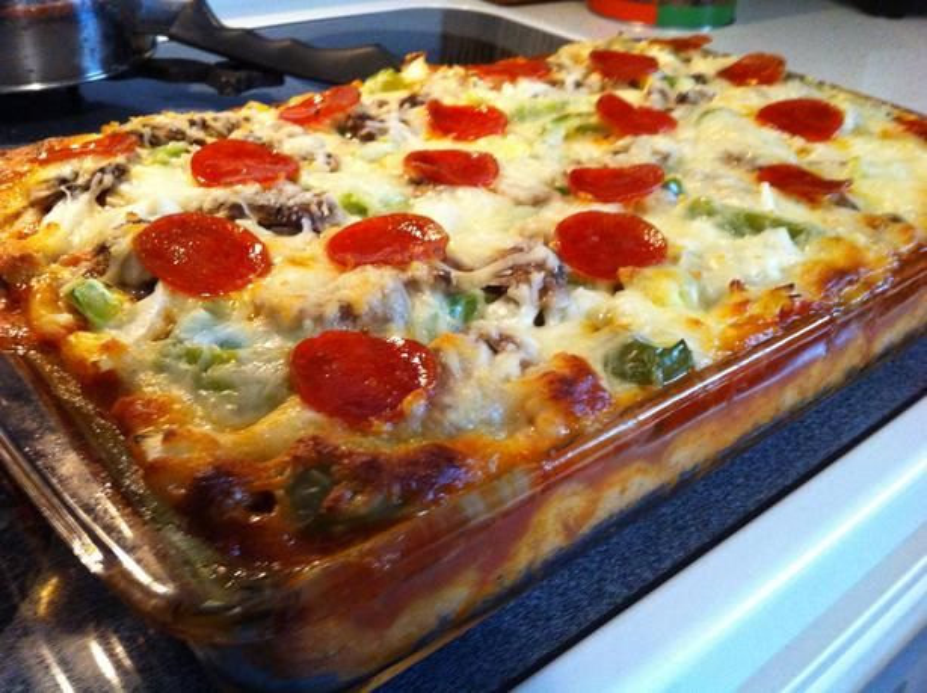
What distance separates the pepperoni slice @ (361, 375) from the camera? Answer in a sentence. From the viewpoint of this photo, the pepperoni slice @ (361, 375) is 14 inches away.
